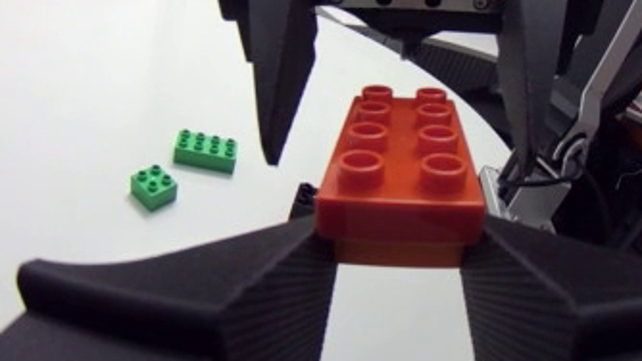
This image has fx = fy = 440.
Input: Is the gap between the camera and point (362, 2) smaller than 20 in? Reply YES or NO.
Output: YES.
Input: Depth of point (158, 56) from the viewer, in inches? A rough figure will do.
Output: Roughly 23 in.
Input: What's the range from the camera to point (304, 202), in inches? A rough figure will do.
Output: Roughly 15 in.
Input: how far away is point (75, 179) from the camera in this shot
Report lengths in inches. A rough figure will do.
Output: Roughly 14 in.
Input: Give me the direct distance from point (158, 56) to point (362, 2). Report lengths in inches. A rough figure will do.
Output: Roughly 20 in.
Input: I want to know how far point (489, 148) is from the camera. Report lengths in inches. A rough figure will do.
Output: Roughly 26 in.
Input: Let me know the depth of point (131, 27). Report lengths in inches. A rough figure will do.
Output: Roughly 25 in.
